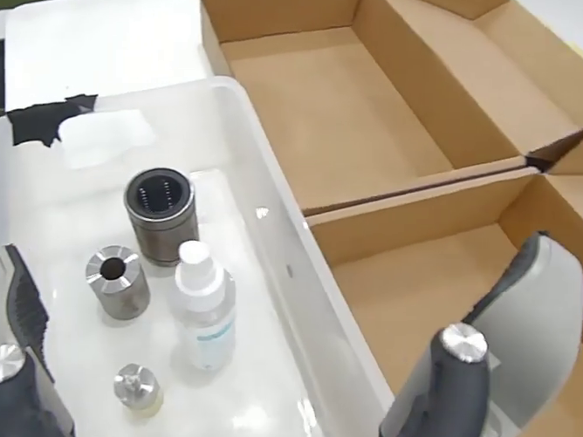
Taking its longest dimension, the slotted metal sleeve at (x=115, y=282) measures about 58 millimetres.
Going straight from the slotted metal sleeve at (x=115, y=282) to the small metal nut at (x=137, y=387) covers 71 millimetres.
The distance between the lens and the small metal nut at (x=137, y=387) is 267 millimetres.
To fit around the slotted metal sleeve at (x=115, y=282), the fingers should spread 35 millimetres.
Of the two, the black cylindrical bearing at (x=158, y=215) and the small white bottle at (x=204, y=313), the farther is the black cylindrical bearing.
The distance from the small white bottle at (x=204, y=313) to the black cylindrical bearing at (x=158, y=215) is 96 millimetres.
